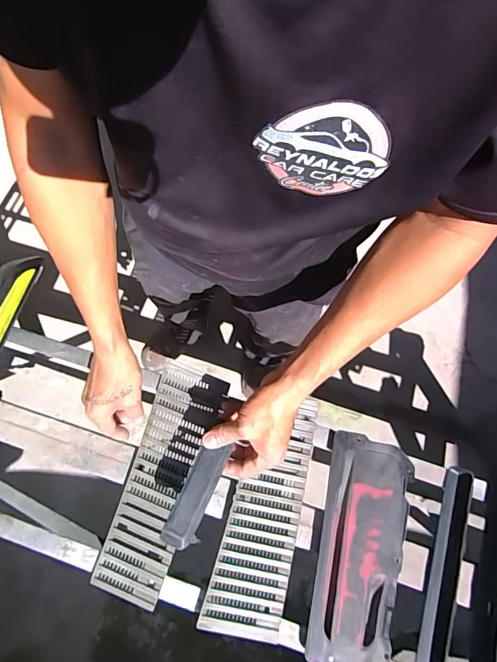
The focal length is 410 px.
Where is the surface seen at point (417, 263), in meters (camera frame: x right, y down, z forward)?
(0.155, -0.064, 0.382)

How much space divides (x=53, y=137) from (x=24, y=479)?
4.200 ft

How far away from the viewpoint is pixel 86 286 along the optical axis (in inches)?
17.27

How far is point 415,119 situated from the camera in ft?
0.720

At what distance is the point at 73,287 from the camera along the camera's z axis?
43.6cm

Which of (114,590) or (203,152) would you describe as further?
(114,590)

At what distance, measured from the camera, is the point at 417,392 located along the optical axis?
143.1 cm

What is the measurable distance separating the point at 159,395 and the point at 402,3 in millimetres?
524

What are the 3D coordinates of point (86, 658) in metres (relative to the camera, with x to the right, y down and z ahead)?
(-0.462, 0.917, 1.210)

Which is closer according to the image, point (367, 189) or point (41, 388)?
point (367, 189)

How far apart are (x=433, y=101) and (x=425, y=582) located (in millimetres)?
587

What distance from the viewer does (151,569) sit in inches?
21.55

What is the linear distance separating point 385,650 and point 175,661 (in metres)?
0.915

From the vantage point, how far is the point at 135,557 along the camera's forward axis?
54.9 centimetres

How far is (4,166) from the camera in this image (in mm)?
1543

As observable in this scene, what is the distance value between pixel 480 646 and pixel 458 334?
43.17 inches

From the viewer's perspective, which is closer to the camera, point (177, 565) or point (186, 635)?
point (177, 565)

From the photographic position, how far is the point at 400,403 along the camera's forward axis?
143.0 centimetres

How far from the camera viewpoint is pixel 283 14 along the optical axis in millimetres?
175

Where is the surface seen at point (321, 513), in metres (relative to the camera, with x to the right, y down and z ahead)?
(0.096, 0.242, 0.579)

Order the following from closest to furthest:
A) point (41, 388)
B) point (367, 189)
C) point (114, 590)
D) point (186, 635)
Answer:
point (367, 189) → point (114, 590) → point (186, 635) → point (41, 388)

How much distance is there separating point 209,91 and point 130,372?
35.6 cm

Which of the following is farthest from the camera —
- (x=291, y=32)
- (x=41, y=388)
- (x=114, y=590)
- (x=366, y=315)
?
(x=41, y=388)
